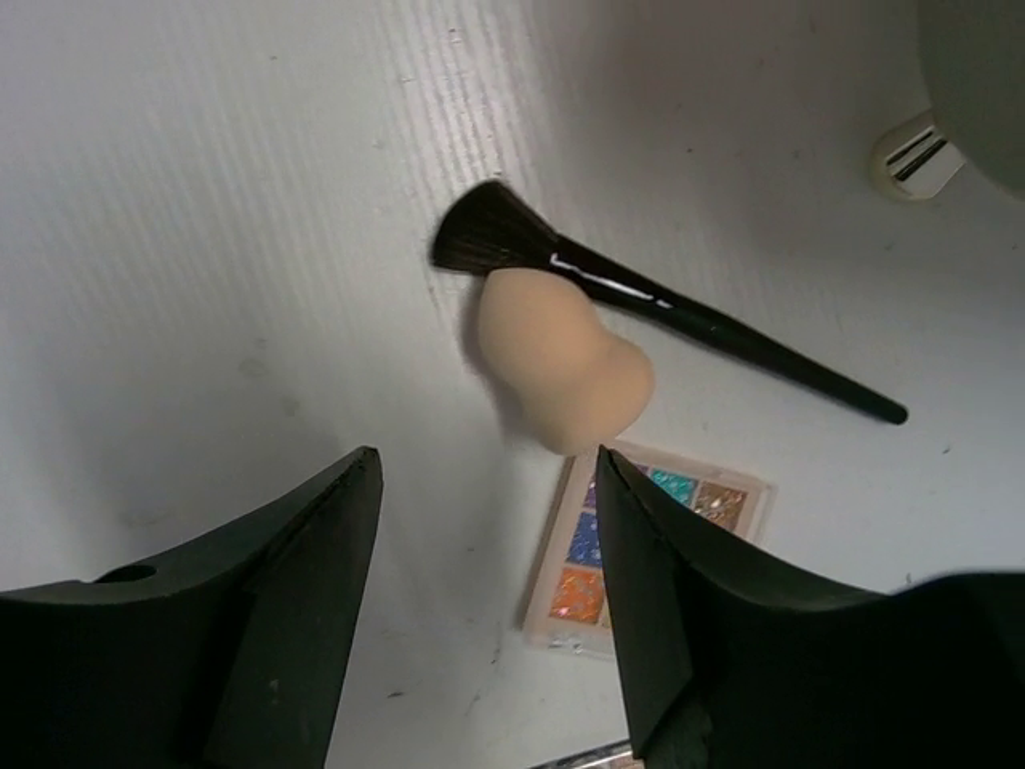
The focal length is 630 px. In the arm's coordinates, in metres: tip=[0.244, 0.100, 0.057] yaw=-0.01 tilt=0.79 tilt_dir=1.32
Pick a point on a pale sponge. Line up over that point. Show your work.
Pale sponge: at (582, 383)
Going straight down, the gripper lands at: (458, 429)
Error right in the image ≈ 0.029 m
Error up in the image ≈ 0.017 m
Image right, in the arm's axes = (cos(yaw), sin(yaw)) = (cos(-0.01), sin(-0.01)) = (1.000, -0.010)
Image up, in the arm's axes = (-sin(yaw), cos(yaw)) = (0.010, 1.000)
Move = error right * image right + error up * image up = 0.029 * (1.000, -0.010) + 0.017 * (0.010, 1.000) = (0.029, 0.017) m
Goal = tip + move = (0.244, 0.100) + (0.029, 0.017) = (0.273, 0.117) m
Length of the move = sqrt(0.029^2 + 0.017^2) = 0.034 m
Lined up already (within 0.02 m)? 0.034 >= 0.02, so no
